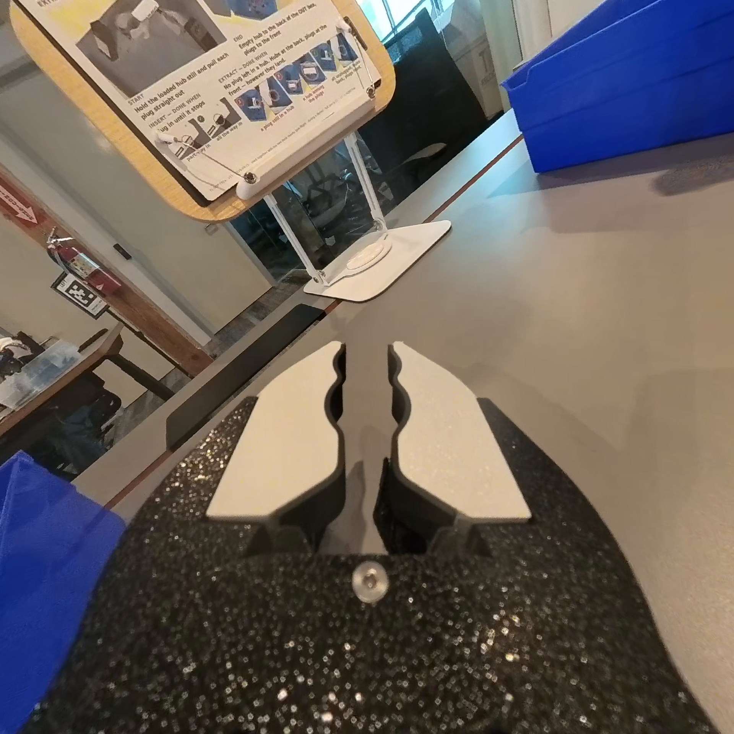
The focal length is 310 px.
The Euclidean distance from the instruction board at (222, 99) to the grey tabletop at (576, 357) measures 16.3 in.
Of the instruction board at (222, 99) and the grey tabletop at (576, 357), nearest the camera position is the grey tabletop.
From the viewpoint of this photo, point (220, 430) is 3.2 in away.
